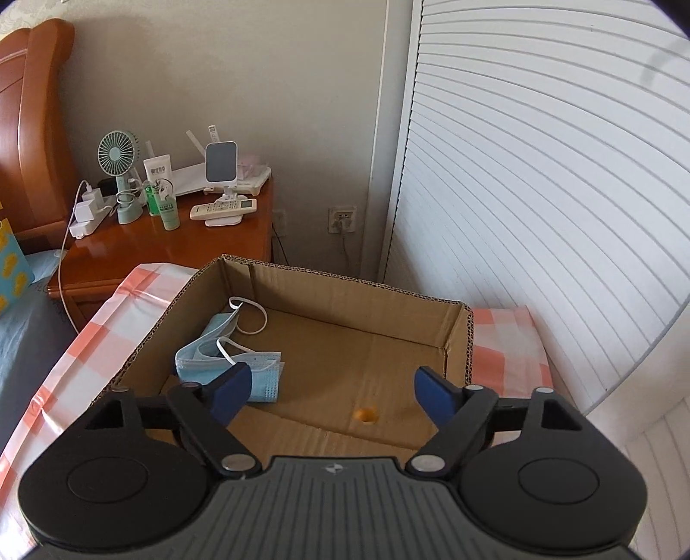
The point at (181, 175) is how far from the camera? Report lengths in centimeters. 68.1
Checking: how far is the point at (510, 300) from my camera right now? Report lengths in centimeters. 40.8
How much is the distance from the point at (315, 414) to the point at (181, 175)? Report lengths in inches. 26.7
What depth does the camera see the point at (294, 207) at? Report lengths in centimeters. 90.4
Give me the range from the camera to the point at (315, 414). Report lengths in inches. 10.0
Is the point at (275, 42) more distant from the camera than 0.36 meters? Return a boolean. true
